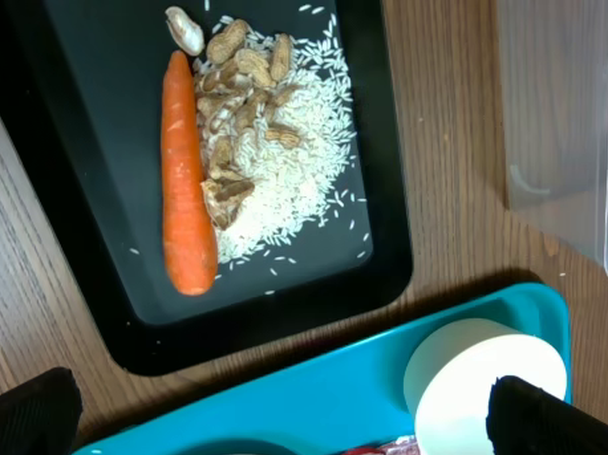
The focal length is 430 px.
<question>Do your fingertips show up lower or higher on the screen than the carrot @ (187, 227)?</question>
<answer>Lower</answer>
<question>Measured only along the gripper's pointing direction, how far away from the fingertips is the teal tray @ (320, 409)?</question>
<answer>177mm</answer>
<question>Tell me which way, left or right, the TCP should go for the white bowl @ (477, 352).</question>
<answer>Right</answer>
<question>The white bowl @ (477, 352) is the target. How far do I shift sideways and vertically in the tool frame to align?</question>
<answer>132mm to the right / 126mm down</answer>
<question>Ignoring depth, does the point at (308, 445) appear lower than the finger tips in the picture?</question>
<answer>Yes</answer>
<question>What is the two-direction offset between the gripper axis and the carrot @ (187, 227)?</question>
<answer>54mm to the left / 28mm down</answer>
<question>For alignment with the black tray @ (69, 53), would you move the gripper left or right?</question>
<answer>Left</answer>
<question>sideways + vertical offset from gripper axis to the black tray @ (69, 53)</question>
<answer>113mm to the left / 61mm up</answer>
